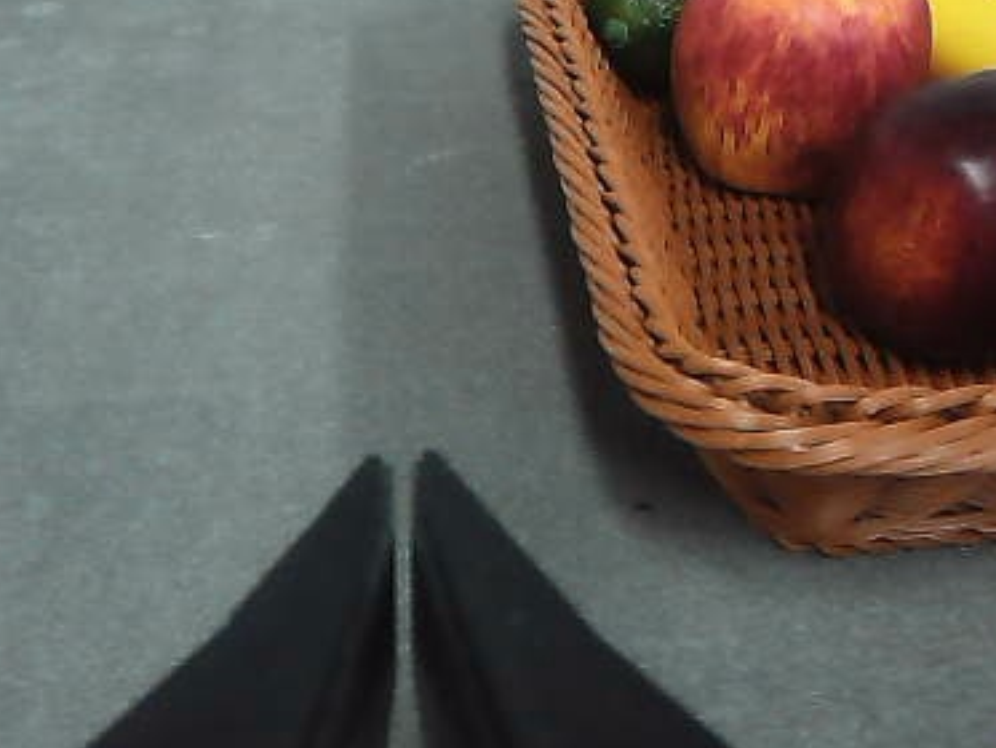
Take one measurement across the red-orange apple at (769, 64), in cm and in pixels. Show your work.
True span ≈ 6.6 cm
Opposite edges: (674, 64), (927, 64)
Span in the image = 927 − 674 = 253 px
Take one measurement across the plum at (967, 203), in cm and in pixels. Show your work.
True span ≈ 6.5 cm
Opposite edges: (967, 76), (967, 361)
Span in the image = 361 − 76 = 285 px
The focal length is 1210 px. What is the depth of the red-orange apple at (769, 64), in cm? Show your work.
Depth = focal length × true span ÷ span in the image = 1210 × 6.6 ÷ 253 = 31.6 cm
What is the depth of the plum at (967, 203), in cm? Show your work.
Depth = focal length × true span ÷ span in the image = 1210 × 6.5 ÷ 285 = 27.6 cm
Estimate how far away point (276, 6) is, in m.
0.52
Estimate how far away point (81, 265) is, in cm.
36.2
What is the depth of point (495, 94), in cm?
43.8
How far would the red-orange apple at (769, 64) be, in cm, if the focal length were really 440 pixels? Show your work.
Depth = focal length × true span ÷ span in the image = 440 × 6.6 ÷ 253 = 11.5 cm
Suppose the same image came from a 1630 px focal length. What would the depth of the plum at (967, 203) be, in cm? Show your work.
Depth = focal length × true span ÷ span in the image = 1630 × 6.5 ÷ 285 = 37.2 cm
